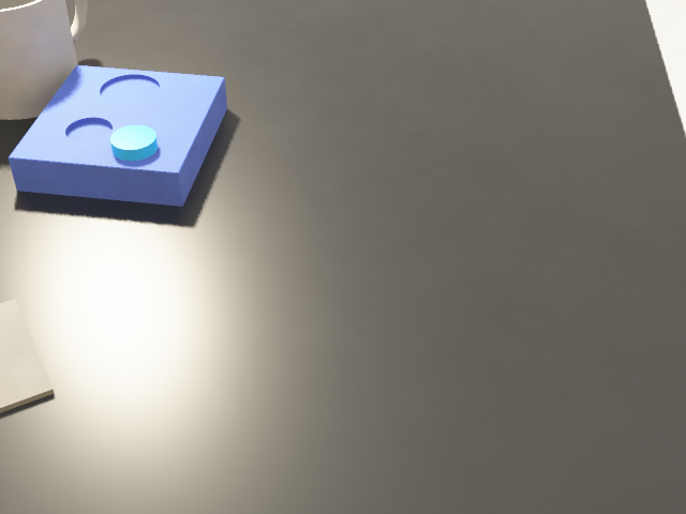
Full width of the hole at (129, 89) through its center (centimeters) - 5 cm
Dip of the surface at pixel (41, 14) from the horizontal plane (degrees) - 90°
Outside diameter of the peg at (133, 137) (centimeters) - 3 cm
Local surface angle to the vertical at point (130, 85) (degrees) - 90°
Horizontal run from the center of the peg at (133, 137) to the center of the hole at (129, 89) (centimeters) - 8 cm
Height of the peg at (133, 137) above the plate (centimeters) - 1 cm
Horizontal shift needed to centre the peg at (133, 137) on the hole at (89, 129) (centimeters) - 4 cm
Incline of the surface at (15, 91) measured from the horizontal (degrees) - 90°
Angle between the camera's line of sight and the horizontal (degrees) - 40°
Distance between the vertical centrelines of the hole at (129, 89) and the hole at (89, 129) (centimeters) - 6 cm
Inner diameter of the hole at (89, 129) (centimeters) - 3 cm
